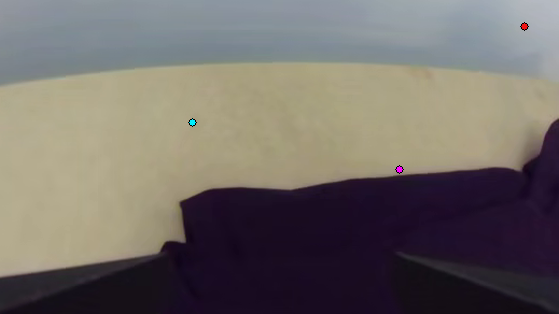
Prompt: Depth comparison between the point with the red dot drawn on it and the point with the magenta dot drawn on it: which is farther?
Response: point with the red dot drawn on it

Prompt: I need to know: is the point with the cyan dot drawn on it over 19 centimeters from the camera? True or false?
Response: True.

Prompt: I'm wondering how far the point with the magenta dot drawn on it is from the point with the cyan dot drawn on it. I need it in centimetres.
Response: 20.1

